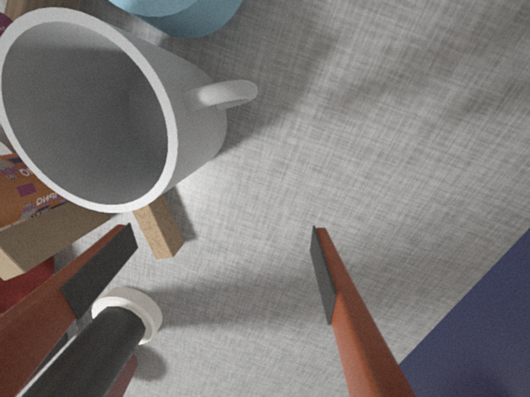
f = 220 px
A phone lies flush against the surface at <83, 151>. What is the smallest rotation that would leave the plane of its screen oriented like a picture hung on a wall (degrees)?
roughly 0 deg
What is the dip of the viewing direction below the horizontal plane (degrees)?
roughly 67 deg
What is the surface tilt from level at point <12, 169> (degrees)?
roughly 90 deg
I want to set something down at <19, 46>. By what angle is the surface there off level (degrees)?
roughly 90 deg
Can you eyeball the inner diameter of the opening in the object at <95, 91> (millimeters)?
roughly 90 millimeters
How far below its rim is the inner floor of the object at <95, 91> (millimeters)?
roughly 96 millimeters
